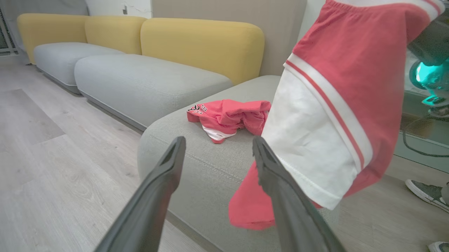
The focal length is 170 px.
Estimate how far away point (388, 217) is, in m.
0.670
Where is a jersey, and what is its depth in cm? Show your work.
Location: (227, 117)
Edge pixels: (226, 99), (233, 135)
Size in the image = √((233 − 226)² + (135 − 99)²) = 37 px
True size ≈ 9.6 cm
Distance = focal length × true size ÷ size in the image = 170 × 9.6 ÷ 37 = 44.1 cm
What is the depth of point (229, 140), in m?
0.438
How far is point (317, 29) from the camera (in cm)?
17.6
